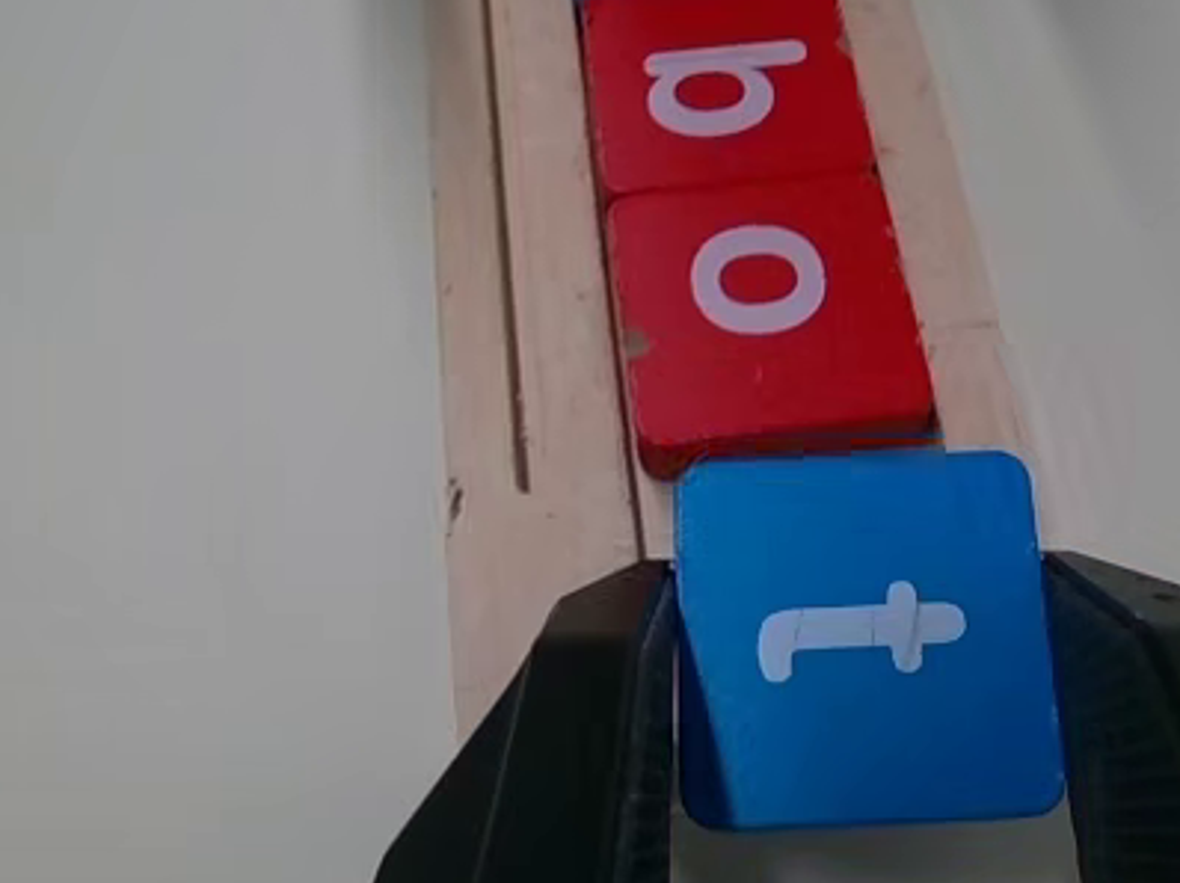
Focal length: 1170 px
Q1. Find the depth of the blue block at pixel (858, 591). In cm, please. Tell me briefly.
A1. I'd say 9.7 cm.

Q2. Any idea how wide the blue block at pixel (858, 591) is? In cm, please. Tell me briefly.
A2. roughly 2.9 cm

